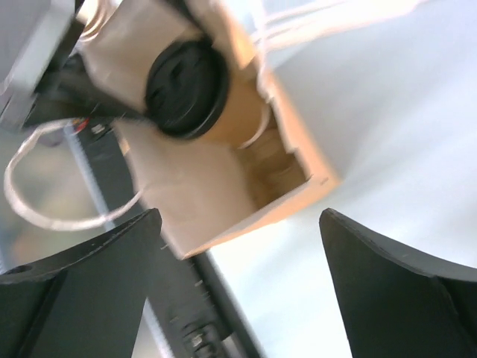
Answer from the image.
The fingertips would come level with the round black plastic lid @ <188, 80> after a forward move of 12 cm.
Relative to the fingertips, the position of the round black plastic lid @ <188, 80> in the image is higher.
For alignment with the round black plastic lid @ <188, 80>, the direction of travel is left.
